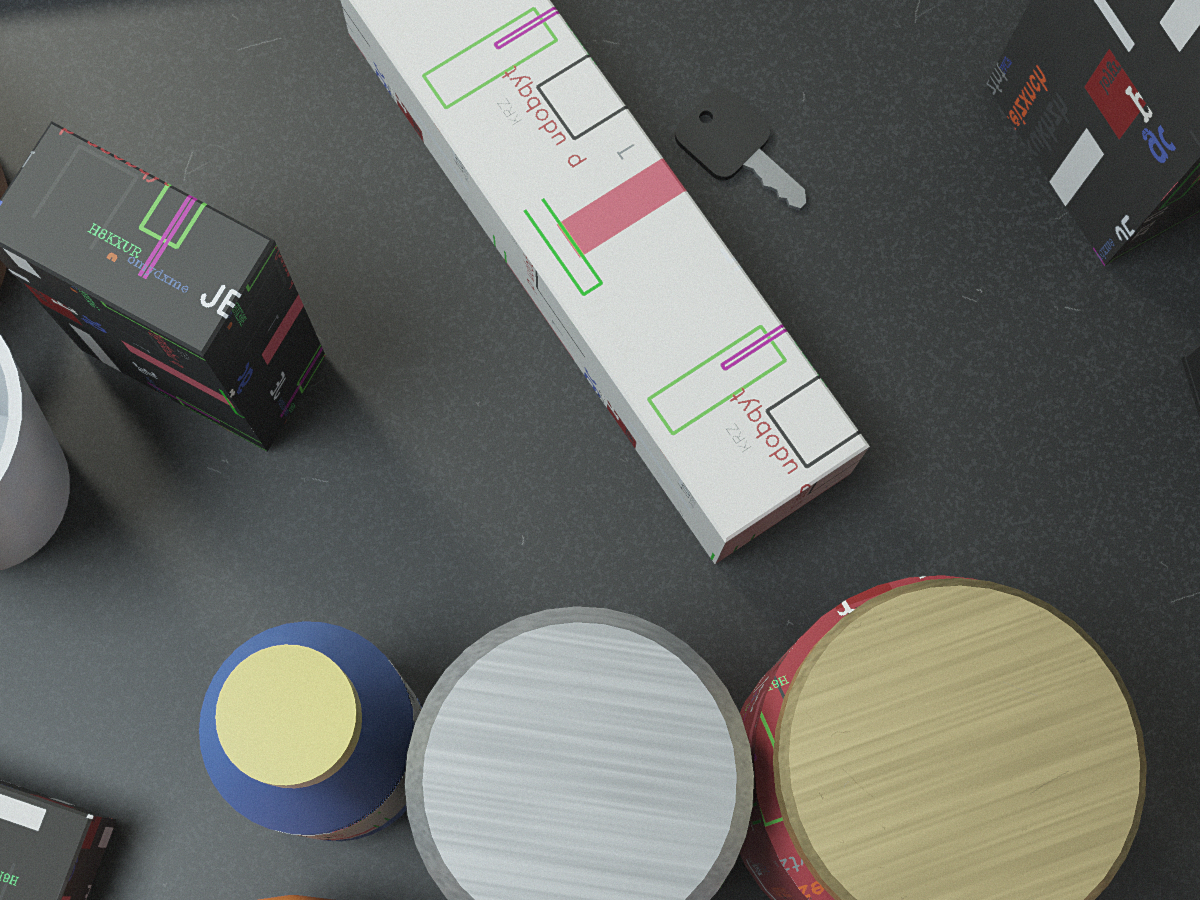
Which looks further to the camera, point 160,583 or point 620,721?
point 160,583

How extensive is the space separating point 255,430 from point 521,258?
0.084 m

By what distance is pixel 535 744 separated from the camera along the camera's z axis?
405mm

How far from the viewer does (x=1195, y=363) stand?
0.531 meters

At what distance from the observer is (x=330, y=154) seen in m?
0.550

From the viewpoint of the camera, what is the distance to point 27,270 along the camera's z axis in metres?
0.451

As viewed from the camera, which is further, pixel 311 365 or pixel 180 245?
pixel 311 365

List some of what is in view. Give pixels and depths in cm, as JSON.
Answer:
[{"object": "key", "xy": [734, 144], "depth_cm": 54.9}, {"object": "box", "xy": [159, 285], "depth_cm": 43.7}]

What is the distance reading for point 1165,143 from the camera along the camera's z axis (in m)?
0.477

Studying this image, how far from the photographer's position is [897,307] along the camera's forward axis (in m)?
0.543

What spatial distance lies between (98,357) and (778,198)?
0.196m

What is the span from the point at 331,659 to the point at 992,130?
25.5cm

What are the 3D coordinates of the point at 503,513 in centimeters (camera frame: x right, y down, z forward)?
(-2.6, 1.7, 52.8)

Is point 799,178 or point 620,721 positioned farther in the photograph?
point 799,178

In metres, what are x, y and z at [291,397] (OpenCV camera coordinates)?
(-0.084, -0.014, 0.524)

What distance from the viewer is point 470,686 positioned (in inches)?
16.03

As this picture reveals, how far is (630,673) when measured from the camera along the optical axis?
16.08 inches

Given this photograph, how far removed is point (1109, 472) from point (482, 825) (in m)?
0.224
